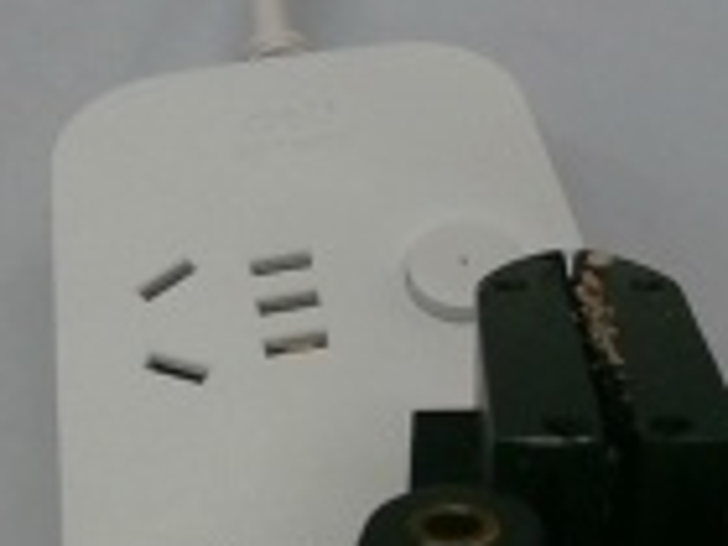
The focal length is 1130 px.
Query: Which one is farther, camera-wise: the spot at pixel <579, 434> or the round button seen at <444, 273>?
Result: the round button seen at <444, 273>
Query: Which is the more distant of the spot at pixel <611, 299> and the spot at pixel <574, 111>?
Result: the spot at pixel <574, 111>
Query: Between the spot at pixel <96, 444> and the spot at pixel <611, 512>, which is further from where the shot was taken?
Result: the spot at pixel <96, 444>
Query: How much distance lies between the spot at pixel <96, 444> and the round button seen at <444, 273>, point to point?
Result: 1.8 inches
Query: How much distance separates the camera from the spot at pixel <543, 392>?
Result: 3.4 inches
Query: How much distance separates the camera from the spot at pixel <673, 345>?
Result: 3.6 inches
